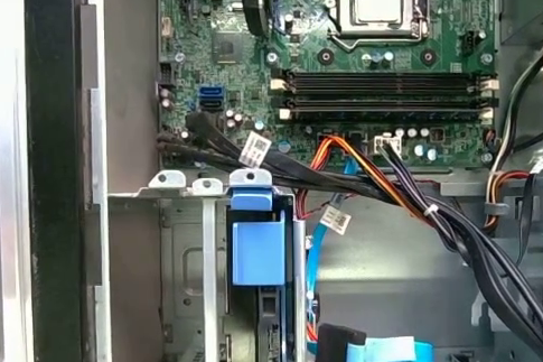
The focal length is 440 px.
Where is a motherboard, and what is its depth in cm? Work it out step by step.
Position in the image: (298, 40)
Edges: (159, 55), (494, 55)
Span in the image = 494 − 159 = 335 px
True span ≈ 24.3 cm
Depth = focal length × true span / span in the image = 440 × 24.3 / 335 = 31.9 cm
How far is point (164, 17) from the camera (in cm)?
31.6
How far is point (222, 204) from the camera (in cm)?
18.9
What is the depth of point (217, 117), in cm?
30.0
